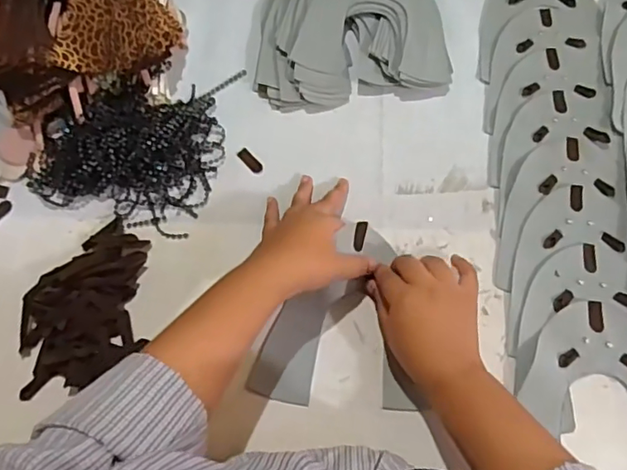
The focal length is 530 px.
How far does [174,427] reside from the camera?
32.5 centimetres

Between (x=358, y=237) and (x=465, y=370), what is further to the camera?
(x=358, y=237)

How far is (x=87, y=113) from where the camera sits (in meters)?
0.522

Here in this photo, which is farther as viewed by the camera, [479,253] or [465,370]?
[479,253]

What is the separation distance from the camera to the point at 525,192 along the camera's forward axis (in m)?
0.506

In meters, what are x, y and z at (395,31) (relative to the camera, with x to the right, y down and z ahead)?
(0.087, -0.216, 0.551)

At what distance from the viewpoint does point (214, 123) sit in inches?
21.63

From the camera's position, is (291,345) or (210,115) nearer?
(291,345)

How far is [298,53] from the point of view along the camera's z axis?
21.66 inches

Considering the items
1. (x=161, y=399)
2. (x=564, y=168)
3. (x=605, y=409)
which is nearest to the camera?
(x=161, y=399)

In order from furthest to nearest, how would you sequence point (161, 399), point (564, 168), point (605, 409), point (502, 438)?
point (564, 168) → point (605, 409) → point (502, 438) → point (161, 399)

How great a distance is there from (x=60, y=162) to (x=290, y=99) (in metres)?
0.228

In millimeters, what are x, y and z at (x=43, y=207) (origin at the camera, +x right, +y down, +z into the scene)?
(-257, -27, 529)

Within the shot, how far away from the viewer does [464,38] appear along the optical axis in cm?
57.1

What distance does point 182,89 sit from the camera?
0.569 metres

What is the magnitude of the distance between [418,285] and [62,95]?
0.379 metres

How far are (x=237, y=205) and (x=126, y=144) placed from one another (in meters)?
0.117

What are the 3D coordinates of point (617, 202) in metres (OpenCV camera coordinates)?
(0.295, -0.031, 0.499)

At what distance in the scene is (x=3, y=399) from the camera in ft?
1.717

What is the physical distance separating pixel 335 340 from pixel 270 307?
3.95 inches

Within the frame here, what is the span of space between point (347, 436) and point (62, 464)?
23.0 centimetres

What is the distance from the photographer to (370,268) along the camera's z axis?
46.8cm

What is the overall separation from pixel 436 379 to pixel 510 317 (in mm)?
112
